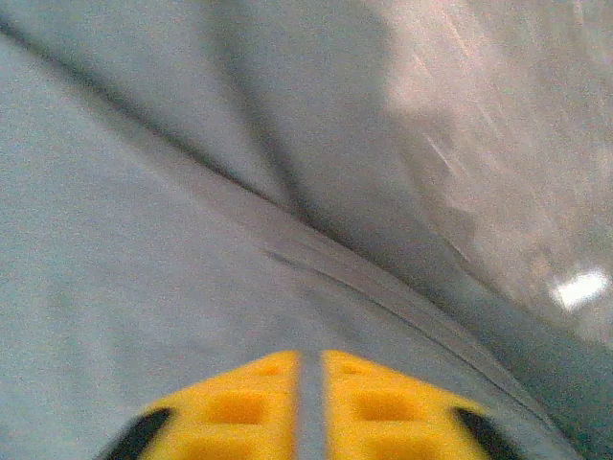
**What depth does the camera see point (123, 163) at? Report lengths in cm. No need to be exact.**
15 centimeters

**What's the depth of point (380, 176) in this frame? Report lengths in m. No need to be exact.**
0.12 meters

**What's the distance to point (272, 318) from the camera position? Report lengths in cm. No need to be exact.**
14 centimeters

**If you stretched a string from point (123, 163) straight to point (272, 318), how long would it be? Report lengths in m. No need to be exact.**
0.08 meters

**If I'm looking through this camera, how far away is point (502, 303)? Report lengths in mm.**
122 millimeters

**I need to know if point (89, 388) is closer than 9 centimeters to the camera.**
No

